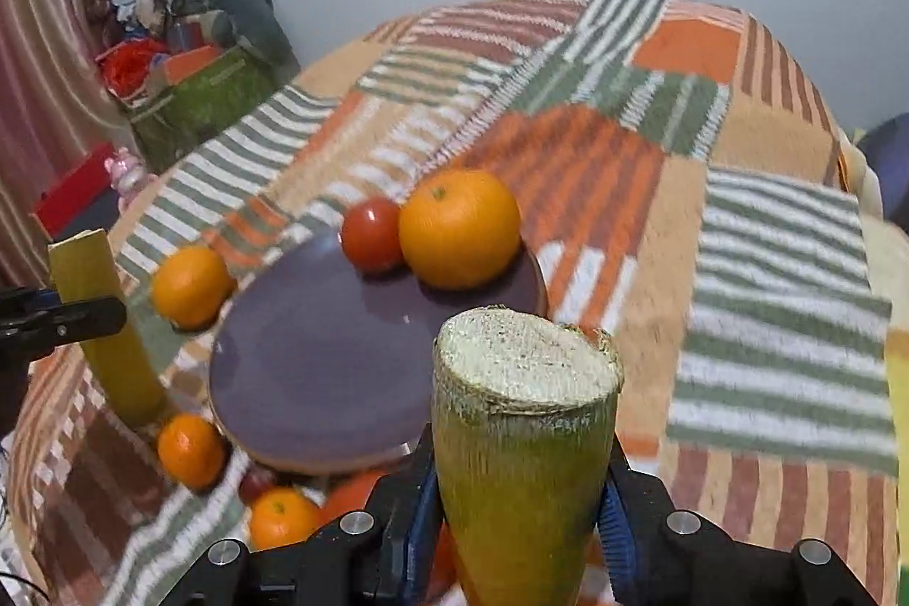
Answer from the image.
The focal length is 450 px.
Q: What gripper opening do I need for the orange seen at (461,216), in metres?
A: 0.063 m
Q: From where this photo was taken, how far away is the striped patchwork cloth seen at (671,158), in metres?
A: 0.317 m
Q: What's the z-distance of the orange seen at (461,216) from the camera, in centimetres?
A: 21.3 cm
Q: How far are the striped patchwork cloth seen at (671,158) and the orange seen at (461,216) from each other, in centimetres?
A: 19.7 cm
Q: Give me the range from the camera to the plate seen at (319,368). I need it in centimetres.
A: 22.2 cm
